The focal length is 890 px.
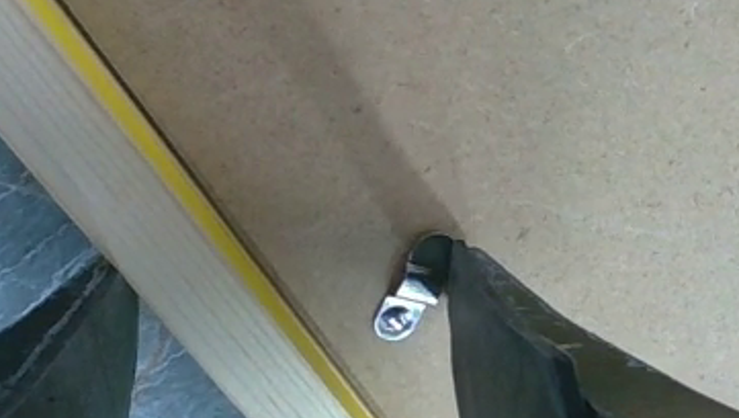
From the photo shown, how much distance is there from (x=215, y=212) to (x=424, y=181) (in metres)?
0.035

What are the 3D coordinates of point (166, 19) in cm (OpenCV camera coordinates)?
(-3.0, -2.8, 12.8)

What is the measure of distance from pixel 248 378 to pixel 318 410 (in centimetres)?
1.4

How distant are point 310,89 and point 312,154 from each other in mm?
12

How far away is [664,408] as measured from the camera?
0.087 metres

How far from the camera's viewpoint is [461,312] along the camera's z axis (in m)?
0.140

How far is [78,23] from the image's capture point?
0.413 feet

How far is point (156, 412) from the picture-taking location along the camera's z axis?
172mm

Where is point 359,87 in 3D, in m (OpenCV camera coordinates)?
(-0.002, -0.019, 0.138)

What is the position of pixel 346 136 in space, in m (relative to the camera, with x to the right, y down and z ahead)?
(-0.004, -0.012, 0.142)

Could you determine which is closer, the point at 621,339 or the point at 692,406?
the point at 692,406

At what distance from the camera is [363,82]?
0.452 ft

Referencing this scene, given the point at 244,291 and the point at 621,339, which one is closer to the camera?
the point at 244,291

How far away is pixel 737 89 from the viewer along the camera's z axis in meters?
0.148

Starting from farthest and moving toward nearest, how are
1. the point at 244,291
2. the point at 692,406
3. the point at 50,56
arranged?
the point at 244,291
the point at 50,56
the point at 692,406

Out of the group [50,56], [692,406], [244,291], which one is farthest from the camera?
[244,291]

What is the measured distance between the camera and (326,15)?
131 mm

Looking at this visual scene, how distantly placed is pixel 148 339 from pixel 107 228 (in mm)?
39

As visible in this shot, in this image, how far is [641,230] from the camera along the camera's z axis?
0.159 meters

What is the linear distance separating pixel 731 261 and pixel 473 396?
0.210 ft

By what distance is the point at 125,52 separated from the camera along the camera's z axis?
129 mm

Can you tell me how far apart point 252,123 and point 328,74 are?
0.014 meters

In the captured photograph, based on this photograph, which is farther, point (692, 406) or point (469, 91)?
point (469, 91)
